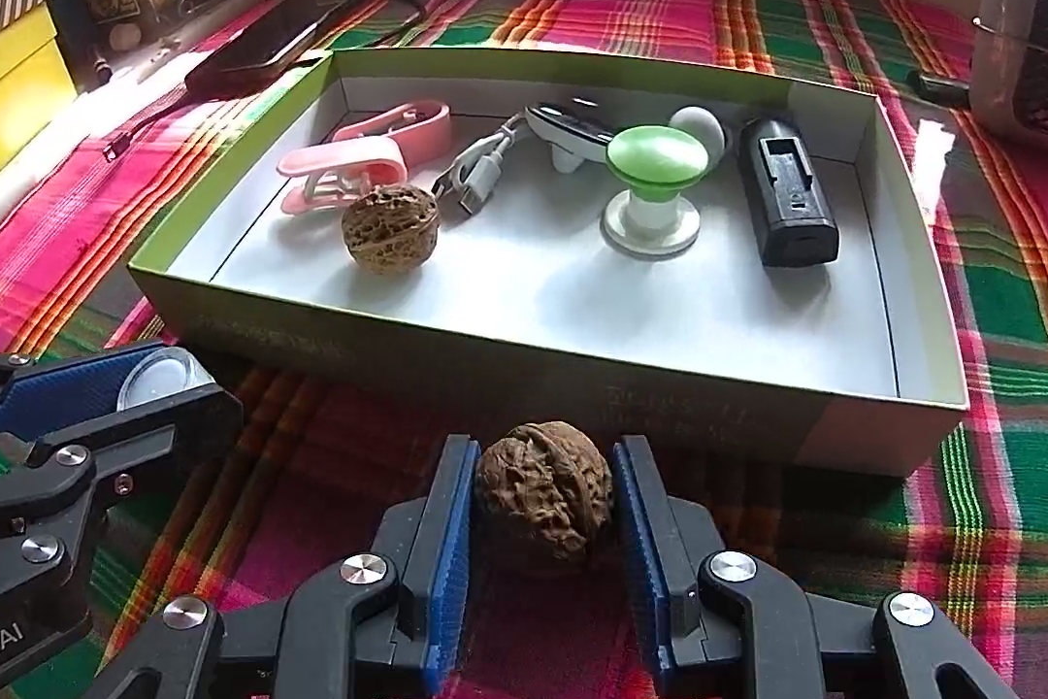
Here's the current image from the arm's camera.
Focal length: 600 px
With the box seen at <836, 365> as the reference, the walnut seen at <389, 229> lies to the left in the picture.
The way the box seen at <836, 365> must go, vertically in the frame, to land at the walnut is up.
